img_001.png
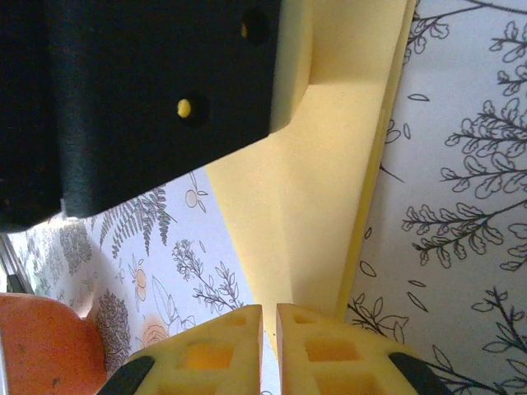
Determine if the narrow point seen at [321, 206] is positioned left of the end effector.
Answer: No.
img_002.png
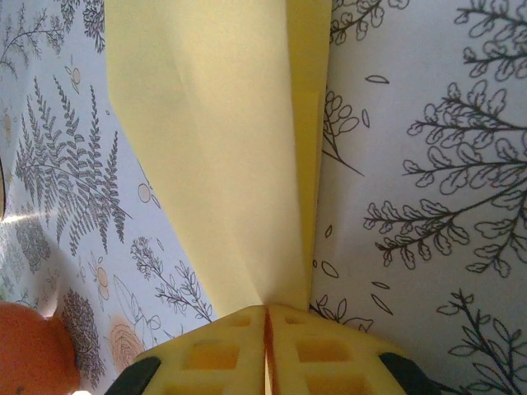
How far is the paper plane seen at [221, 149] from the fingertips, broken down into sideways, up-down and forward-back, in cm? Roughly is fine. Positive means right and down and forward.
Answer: (-1, -5, +2)
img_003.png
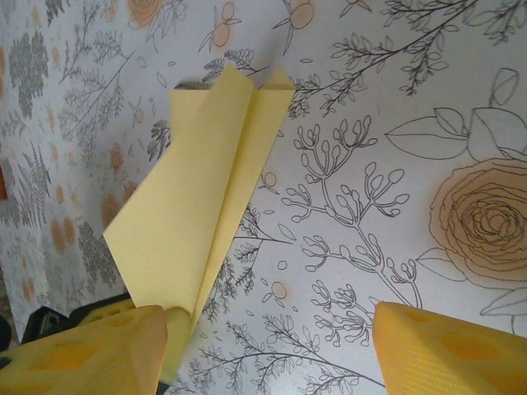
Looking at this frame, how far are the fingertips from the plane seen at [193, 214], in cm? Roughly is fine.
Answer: 8
